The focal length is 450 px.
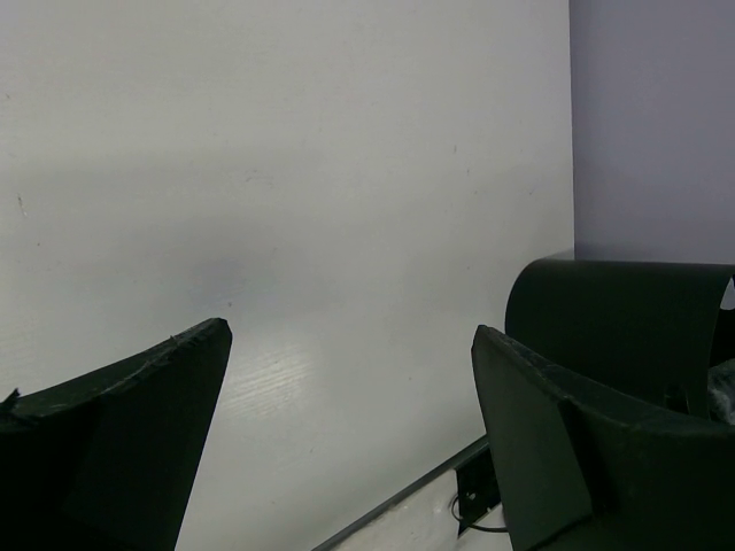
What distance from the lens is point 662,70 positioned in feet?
2.072

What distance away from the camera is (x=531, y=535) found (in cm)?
10.0

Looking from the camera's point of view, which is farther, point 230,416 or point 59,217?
point 230,416

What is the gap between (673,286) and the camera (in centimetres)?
49.7

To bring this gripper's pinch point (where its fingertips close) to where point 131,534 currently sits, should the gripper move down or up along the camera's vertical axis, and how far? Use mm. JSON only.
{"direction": "down", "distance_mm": 36}

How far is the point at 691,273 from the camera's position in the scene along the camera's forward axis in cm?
50.0

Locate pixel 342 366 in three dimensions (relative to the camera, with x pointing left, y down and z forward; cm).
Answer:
(2.5, 9.0, 46.5)

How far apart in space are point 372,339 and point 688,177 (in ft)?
1.718

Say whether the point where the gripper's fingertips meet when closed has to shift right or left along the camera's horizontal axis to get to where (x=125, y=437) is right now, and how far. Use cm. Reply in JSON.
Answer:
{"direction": "left", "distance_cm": 4.2}

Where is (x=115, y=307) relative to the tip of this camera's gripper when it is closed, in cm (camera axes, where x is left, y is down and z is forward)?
(17.9, 0.3, 17.9)

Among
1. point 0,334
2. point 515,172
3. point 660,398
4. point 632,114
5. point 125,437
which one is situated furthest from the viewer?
point 632,114

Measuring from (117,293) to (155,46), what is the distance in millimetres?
184

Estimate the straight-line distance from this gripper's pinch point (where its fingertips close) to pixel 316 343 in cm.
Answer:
29.9

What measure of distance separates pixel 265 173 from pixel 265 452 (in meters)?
0.255

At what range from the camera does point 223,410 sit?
388 millimetres

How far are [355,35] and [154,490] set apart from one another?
443 millimetres

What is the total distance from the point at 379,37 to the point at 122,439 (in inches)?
18.30

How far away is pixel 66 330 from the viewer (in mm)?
311

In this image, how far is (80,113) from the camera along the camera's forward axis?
0.304 metres

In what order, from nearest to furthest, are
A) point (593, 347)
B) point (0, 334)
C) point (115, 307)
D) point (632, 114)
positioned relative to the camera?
1. point (0, 334)
2. point (115, 307)
3. point (593, 347)
4. point (632, 114)

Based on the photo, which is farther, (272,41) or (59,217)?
(272,41)

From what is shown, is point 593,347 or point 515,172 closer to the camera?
point 593,347

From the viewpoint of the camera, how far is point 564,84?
68.0 centimetres

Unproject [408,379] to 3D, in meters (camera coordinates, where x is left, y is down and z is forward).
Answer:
(-0.048, 0.116, 0.527)

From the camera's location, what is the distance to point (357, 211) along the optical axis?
458 millimetres

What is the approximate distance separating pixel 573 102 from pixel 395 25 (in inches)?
15.99

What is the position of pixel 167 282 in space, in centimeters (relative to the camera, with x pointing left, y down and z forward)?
(15.6, 0.2, 35.0)
